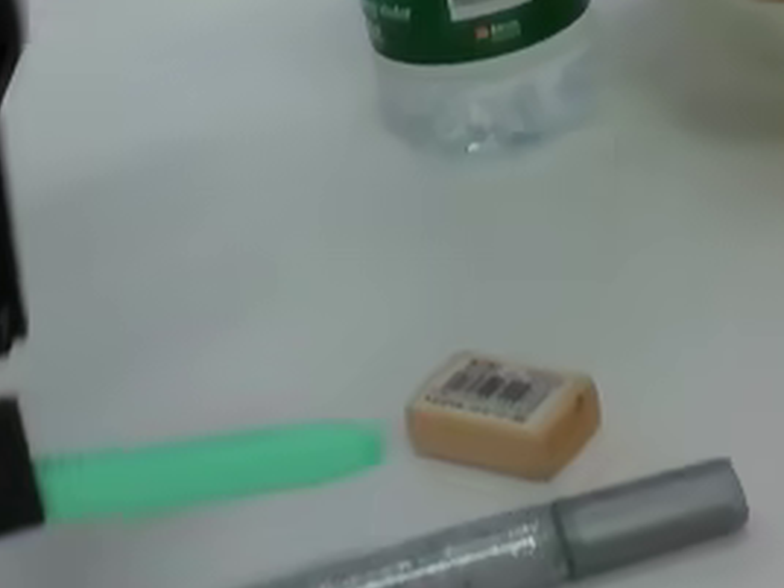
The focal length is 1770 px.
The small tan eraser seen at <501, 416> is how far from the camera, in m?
Roughly 0.337 m.
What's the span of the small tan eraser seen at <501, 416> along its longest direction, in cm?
It measures roughly 3.6 cm.
